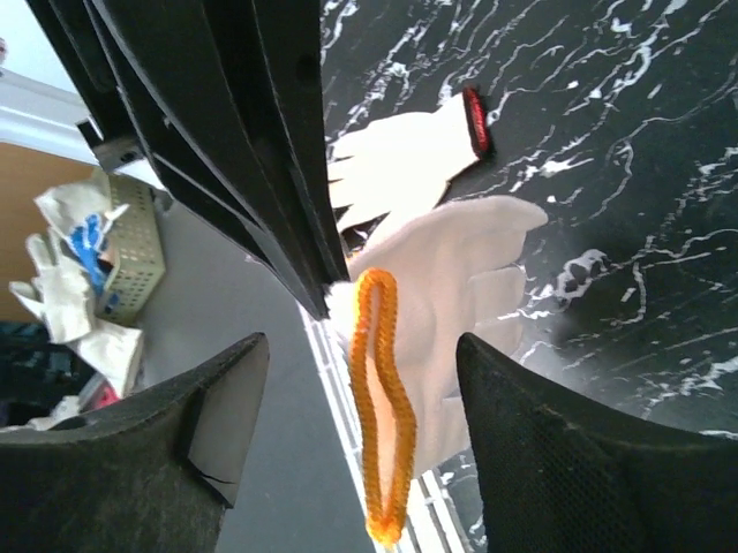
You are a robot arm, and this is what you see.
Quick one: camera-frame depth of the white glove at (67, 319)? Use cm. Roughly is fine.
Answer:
75
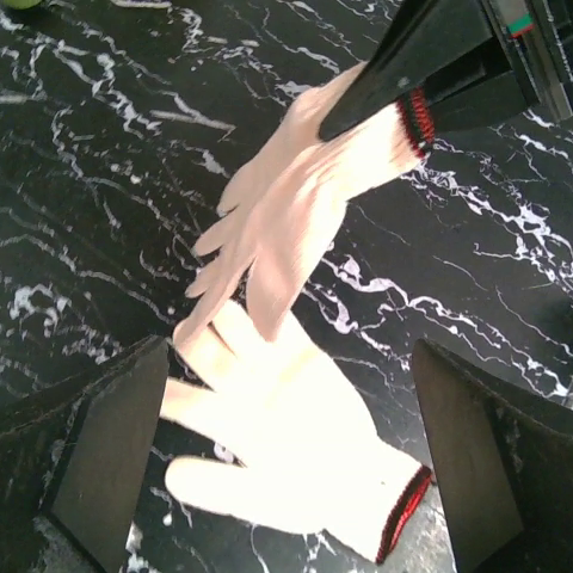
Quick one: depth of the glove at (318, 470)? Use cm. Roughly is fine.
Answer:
32
